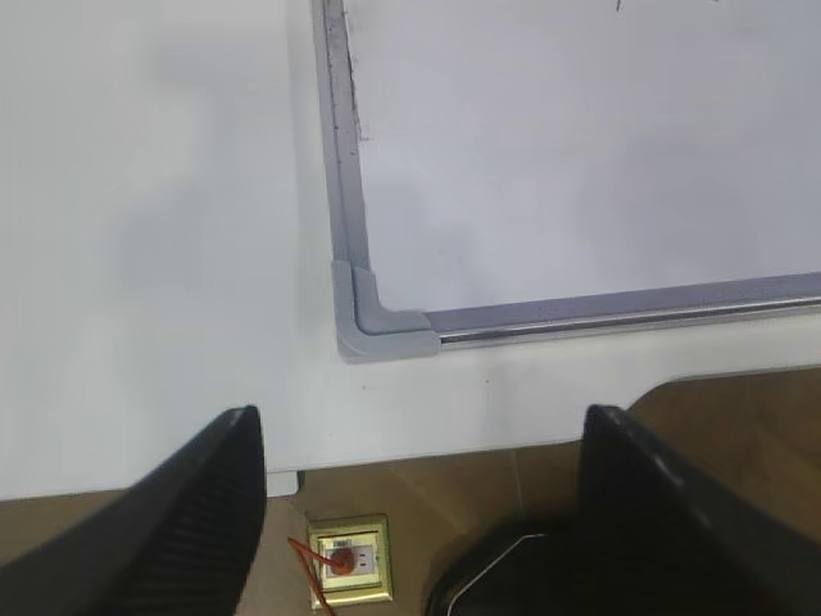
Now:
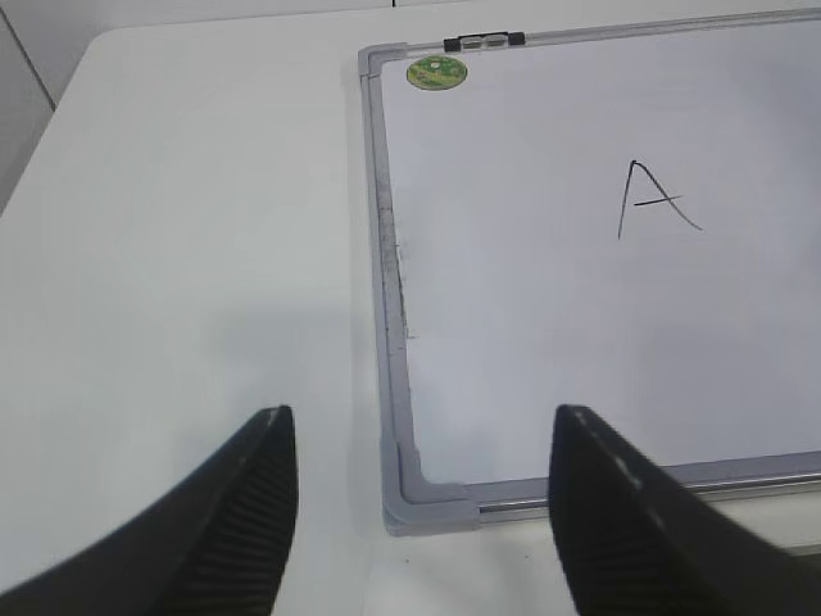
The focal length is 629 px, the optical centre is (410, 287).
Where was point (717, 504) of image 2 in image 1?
[688, 327]
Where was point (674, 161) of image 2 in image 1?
out of view
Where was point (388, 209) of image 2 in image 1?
out of view
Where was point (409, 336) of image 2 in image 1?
[363, 138]
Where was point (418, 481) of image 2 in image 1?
[375, 309]
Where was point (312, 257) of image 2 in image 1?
[238, 26]
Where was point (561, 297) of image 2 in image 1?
[543, 87]
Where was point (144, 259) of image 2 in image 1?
[22, 27]
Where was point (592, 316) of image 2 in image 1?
[577, 112]
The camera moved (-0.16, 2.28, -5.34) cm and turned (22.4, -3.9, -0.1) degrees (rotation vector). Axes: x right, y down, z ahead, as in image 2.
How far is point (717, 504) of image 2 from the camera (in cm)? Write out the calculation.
In image 1: (688, 327)
Lens distortion: small
Without the rotation = (688, 327) rotated by (-22.4, 3.9, 0.1) degrees = (776, 602)
Disparity in y = 602 - 504 = 98 px
Pixels from centre = 602 - 287 = 315 px
Depth = (focal length * move down - pixels from centre * move ahead) / disparity = (629 * 2.28 - 315 * (-5.34)) / 98 = (1434.12 - (-1682.1)) / 98 = 3116.22 / 98 = 31.8 cm
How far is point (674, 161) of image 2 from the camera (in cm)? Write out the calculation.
In image 1: out of view, so can't triangulate
Estimated depth ≈ 47.2 cm
